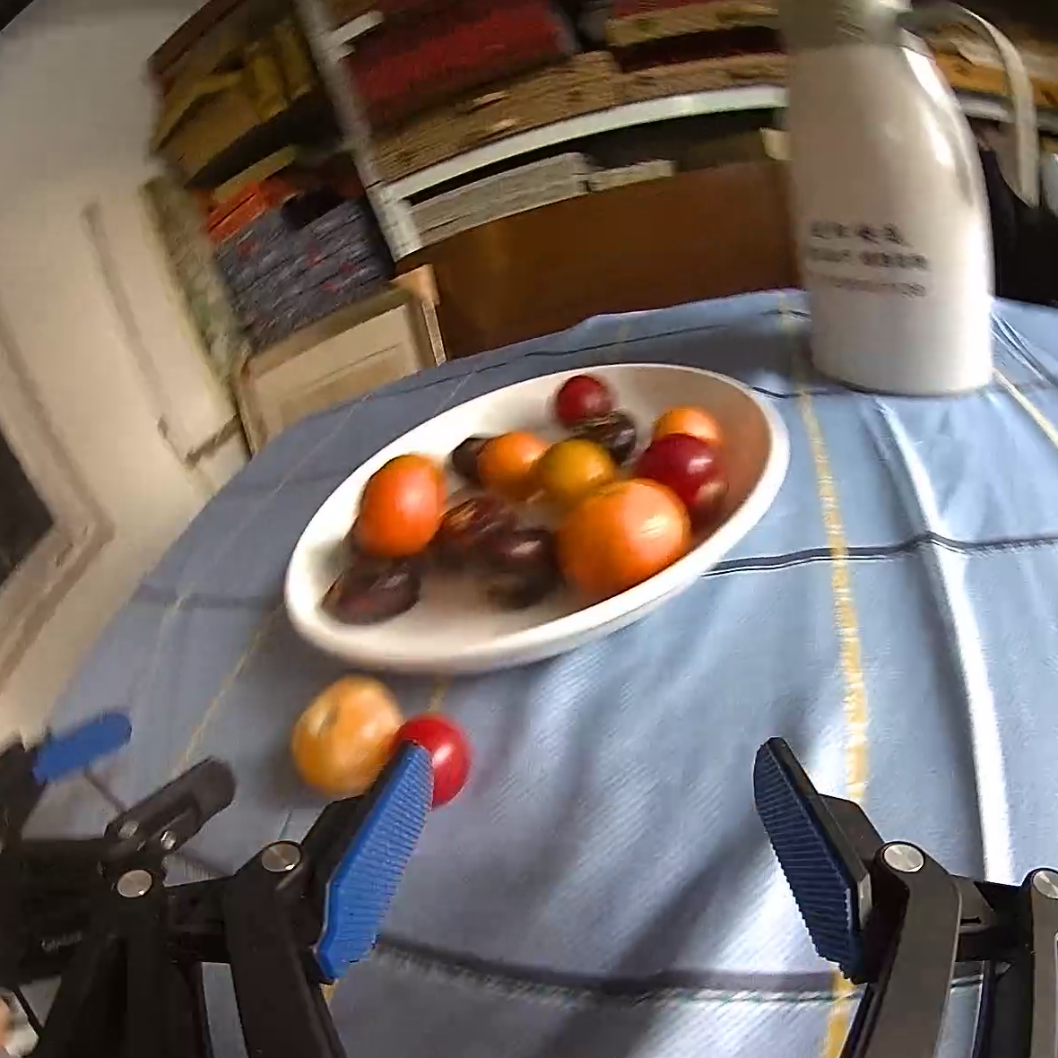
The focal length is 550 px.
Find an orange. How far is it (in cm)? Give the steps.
Location: (628, 530)
Endpoints: (562, 568), (680, 501)
Apparent size = √((680 − 562)² + (568 − 501)²) = 136 px
Actual size ≈ 5.0 cm
Depth = focal length × actual size / apparent size = 550 × 5.0 / 136 = 20.2 cm
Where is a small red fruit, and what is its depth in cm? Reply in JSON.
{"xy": [439, 736], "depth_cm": 17.1}
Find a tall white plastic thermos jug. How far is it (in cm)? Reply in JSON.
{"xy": [888, 186], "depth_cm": 21.3}
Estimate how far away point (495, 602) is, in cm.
23.6
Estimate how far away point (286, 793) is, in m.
0.198
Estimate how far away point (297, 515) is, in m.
0.403
